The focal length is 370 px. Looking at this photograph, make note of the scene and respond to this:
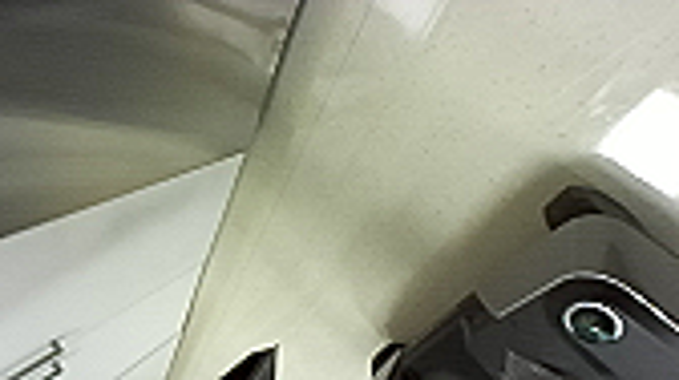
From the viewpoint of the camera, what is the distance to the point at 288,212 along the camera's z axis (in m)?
1.07

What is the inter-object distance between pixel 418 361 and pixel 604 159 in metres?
0.48

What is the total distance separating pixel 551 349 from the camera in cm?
46.6

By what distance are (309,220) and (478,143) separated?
20.16 inches

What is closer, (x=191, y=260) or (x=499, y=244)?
(x=499, y=244)

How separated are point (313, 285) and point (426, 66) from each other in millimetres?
718

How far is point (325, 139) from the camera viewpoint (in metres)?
0.90

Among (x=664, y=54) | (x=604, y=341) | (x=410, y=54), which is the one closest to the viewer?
(x=604, y=341)

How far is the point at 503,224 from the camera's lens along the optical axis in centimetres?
73.5

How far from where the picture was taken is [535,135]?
0.65 metres

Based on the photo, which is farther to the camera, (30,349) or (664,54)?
(30,349)

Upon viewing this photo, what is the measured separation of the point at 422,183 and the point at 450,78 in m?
0.23

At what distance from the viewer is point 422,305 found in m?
0.91

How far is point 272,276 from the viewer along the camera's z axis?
1233 mm

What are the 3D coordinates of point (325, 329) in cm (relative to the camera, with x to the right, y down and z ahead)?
(-4.2, 44.7, 116.7)

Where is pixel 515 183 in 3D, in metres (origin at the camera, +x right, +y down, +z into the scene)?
(0.338, -0.011, 0.699)

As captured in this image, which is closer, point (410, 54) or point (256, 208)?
point (410, 54)

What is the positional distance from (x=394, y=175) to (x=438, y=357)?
0.38 m

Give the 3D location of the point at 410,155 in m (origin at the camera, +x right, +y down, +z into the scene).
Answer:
(0.156, -0.075, 0.798)

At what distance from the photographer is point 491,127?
69.3cm

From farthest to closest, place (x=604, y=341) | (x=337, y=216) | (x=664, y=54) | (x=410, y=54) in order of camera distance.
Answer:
(x=337, y=216) → (x=410, y=54) → (x=664, y=54) → (x=604, y=341)

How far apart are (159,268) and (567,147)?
96.1 centimetres

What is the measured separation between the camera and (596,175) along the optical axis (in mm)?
619
